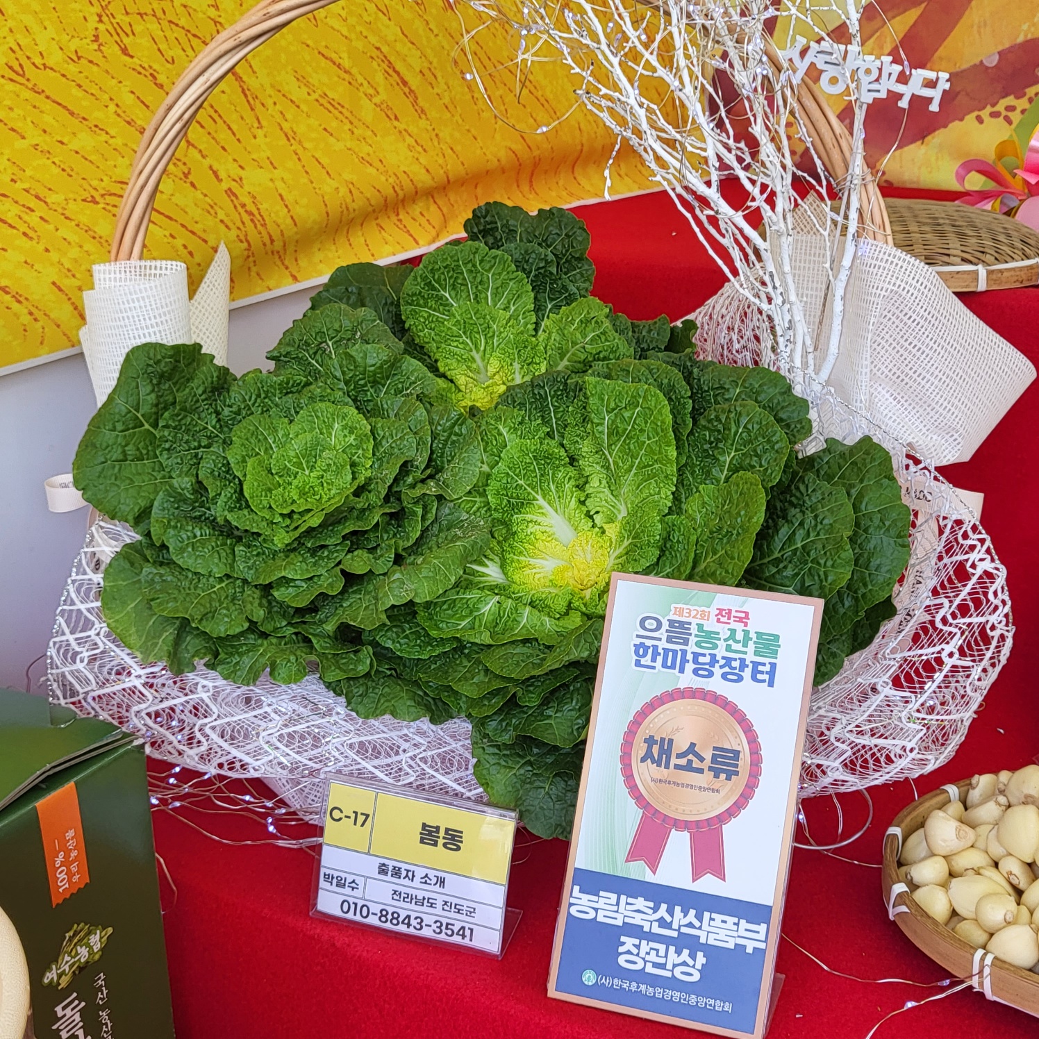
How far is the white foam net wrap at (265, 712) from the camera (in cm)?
89.5
